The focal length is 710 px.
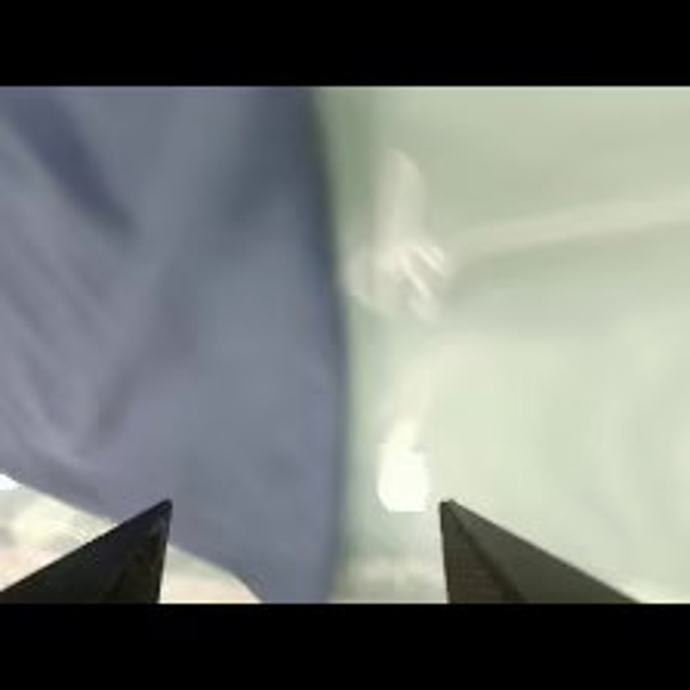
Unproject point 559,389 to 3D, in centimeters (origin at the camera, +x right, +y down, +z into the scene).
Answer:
(7.2, 0.2, 19.5)

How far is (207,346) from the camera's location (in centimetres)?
26.5

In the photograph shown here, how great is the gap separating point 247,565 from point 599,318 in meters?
0.20

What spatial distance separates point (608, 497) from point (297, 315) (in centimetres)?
11.0

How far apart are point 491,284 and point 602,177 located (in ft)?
0.13

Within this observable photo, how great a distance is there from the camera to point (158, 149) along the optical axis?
9.07 inches

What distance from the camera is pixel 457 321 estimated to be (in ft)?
0.66

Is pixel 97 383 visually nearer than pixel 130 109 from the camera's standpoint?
No

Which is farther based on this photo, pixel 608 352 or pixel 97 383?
pixel 97 383

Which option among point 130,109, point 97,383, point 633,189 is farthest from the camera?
point 97,383

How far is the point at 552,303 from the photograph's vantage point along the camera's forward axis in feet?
0.60

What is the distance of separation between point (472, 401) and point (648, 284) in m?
0.06

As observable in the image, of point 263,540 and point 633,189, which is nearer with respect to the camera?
point 633,189

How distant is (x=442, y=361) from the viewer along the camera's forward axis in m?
0.21

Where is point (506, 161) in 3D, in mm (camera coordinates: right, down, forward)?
(51, -54, 172)

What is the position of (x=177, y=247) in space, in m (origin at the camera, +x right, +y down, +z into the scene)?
(-0.043, -0.048, 0.248)

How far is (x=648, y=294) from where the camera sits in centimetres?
17.0

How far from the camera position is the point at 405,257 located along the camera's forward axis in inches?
7.91

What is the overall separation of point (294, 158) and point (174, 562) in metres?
0.23

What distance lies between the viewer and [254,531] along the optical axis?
1.005 ft

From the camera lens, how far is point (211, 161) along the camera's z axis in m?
0.22

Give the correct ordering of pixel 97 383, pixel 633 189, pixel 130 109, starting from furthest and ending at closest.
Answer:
1. pixel 97 383
2. pixel 130 109
3. pixel 633 189
